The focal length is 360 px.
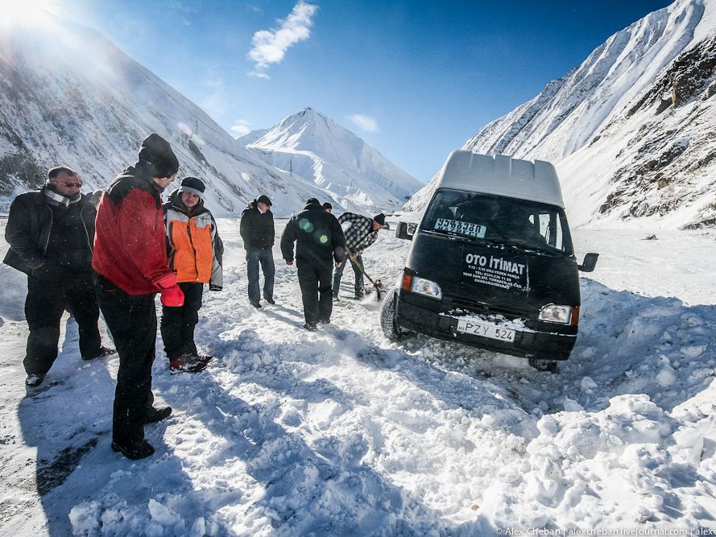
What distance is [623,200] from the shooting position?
2309 cm

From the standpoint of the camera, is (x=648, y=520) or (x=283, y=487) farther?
(x=283, y=487)

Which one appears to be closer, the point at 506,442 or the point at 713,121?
the point at 506,442

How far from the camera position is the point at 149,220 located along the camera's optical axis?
93.2 inches

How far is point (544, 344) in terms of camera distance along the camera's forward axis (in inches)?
133

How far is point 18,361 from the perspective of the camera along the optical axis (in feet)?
12.3

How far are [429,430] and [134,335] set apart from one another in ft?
7.43

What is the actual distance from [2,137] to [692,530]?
3846 cm

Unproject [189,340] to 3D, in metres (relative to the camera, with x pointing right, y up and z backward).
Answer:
(-1.76, -0.76, -3.84)

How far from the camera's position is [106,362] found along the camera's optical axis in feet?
12.5

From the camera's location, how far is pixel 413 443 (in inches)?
103

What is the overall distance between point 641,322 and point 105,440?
5567 mm

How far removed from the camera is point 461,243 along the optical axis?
4002 millimetres

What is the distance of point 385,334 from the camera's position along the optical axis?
14.8 feet

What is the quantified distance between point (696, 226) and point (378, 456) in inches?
663

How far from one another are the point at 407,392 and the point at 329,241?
8.10ft

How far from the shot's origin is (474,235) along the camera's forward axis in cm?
420

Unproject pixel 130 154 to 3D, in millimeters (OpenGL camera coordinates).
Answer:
(-23853, 11974, -38635)

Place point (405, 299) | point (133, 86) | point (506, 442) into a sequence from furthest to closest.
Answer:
point (133, 86) → point (405, 299) → point (506, 442)

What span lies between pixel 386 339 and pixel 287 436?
2172mm

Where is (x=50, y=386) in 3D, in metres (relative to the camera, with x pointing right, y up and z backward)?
(-2.77, -1.07, -3.34)

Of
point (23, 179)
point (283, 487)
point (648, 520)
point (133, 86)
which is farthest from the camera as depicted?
point (133, 86)

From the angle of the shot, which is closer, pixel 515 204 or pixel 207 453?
pixel 207 453
